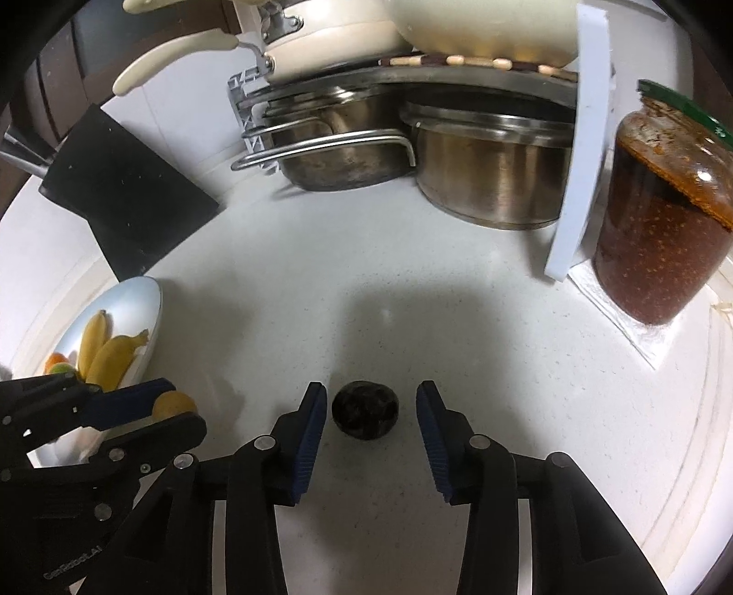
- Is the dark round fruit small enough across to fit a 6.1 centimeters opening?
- yes
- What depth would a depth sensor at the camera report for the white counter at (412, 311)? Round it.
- about 17 centimeters
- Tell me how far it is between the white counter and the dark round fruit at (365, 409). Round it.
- about 8 centimeters
